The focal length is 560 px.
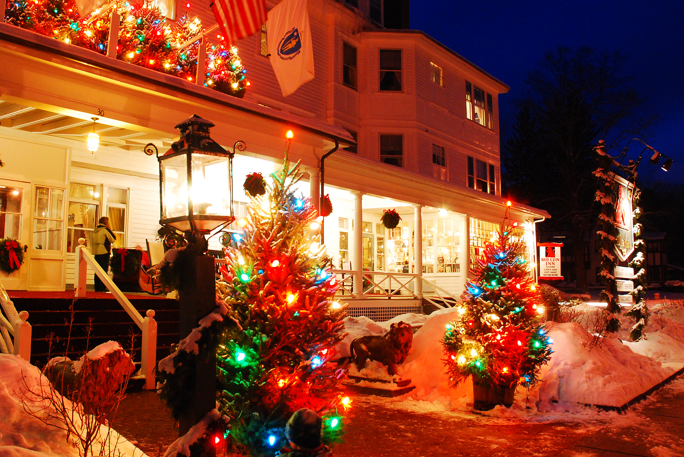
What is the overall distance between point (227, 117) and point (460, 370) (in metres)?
6.91

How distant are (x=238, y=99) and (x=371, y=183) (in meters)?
6.17

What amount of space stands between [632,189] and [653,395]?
733 cm

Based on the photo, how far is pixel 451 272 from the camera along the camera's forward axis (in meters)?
21.8

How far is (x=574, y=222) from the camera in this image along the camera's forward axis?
39.9 m

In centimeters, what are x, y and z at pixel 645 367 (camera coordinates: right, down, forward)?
(541, 247, 1015)

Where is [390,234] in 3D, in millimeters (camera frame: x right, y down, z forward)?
(1912, 217, 22382)

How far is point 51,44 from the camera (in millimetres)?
8401

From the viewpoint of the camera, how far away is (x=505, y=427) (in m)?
7.14

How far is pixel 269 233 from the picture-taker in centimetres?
507

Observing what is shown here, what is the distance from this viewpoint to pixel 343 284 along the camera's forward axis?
54.1 ft

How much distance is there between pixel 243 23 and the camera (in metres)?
9.91

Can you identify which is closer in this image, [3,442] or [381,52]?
[3,442]

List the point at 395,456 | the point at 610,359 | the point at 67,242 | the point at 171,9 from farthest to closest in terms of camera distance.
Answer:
the point at 171,9 > the point at 67,242 > the point at 610,359 > the point at 395,456

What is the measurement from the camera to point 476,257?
356 inches

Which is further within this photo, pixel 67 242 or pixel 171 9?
pixel 171 9

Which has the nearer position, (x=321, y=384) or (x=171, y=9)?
(x=321, y=384)

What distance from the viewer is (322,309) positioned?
16.8 ft

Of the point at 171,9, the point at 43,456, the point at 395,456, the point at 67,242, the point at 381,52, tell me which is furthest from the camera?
the point at 381,52

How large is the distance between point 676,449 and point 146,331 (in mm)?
6986

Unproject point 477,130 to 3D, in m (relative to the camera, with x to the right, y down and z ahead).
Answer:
(6.19, -4.46, 25.75)

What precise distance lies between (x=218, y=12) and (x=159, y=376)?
7.85 m

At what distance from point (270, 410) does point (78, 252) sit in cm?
688
